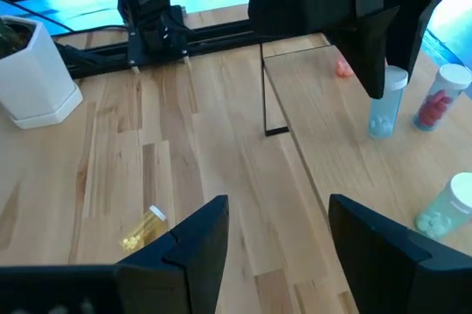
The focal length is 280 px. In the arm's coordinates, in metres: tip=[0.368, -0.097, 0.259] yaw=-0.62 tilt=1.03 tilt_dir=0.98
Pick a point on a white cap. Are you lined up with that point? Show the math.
White cap: at (454, 73)
Going straight down, the gripper lands: below the image
Gap right in the image ≈ 0.154 m
Gap up in the image ≈ 0.151 m
Image right, in the arm's axes = (cos(yaw), sin(yaw)) = (cos(-0.62), sin(-0.62)) = (0.814, -0.581)
Image up, in the arm's axes = (-sin(yaw), cos(yaw)) = (0.581, 0.814)
Move = gap right × image right + gap up × image up = 0.154 × (0.814, -0.581) + 0.151 × (0.581, 0.814) = (0.213, 0.033) m
Goal = tip + move = (0.368, -0.097) + (0.213, 0.033) = (0.581, -0.064) m
Distance to move = √(0.213² + 0.033²) = 0.216 m
Lined up (within 0.02 m)? 0.216 ≥ 0.02, so no
